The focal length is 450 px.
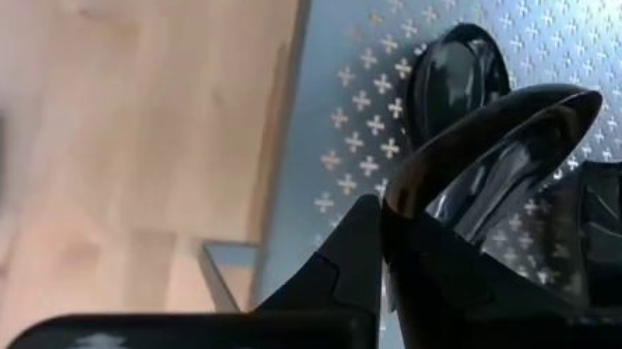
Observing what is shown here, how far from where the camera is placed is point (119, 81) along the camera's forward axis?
28.1 cm

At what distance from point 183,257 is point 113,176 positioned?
68 millimetres

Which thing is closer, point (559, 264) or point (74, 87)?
point (559, 264)

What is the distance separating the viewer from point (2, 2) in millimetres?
257

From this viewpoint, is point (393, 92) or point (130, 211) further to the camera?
point (130, 211)

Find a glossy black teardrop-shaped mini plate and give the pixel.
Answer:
(492, 166)

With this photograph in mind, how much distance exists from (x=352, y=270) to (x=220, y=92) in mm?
250

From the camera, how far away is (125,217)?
0.294 m

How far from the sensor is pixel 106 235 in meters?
0.291

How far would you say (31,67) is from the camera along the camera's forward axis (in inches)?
10.45

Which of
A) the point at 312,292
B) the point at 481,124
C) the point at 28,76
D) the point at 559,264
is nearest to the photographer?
the point at 312,292

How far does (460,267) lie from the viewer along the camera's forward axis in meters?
0.070

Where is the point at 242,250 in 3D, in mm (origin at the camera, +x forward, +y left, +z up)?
(319, 45, -51)

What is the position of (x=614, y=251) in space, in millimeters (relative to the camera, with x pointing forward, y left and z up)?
(222, -156, -40)

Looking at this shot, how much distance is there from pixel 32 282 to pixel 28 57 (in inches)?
5.10

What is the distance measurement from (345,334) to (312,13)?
0.142 m

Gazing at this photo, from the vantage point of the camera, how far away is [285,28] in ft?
1.018

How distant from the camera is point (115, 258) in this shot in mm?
295
